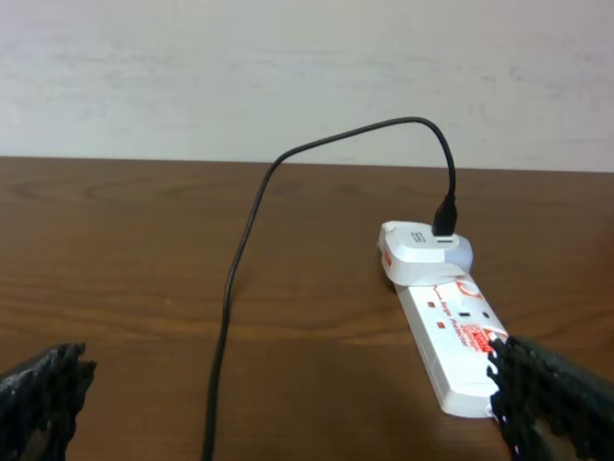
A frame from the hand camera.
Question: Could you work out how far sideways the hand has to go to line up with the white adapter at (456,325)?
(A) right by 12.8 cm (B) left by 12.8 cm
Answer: A

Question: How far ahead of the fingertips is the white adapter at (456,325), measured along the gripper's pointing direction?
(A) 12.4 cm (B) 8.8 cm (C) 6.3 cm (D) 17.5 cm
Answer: D

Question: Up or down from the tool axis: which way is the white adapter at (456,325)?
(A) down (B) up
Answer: A

